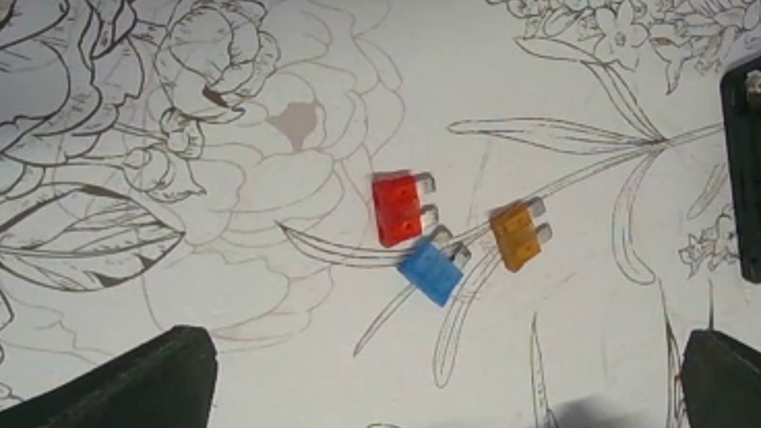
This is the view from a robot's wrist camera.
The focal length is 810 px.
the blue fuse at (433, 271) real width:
1.8 centimetres
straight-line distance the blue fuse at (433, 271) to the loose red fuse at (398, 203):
2.5 centimetres
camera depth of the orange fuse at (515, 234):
25.2 centimetres
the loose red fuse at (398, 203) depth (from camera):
23.0 centimetres
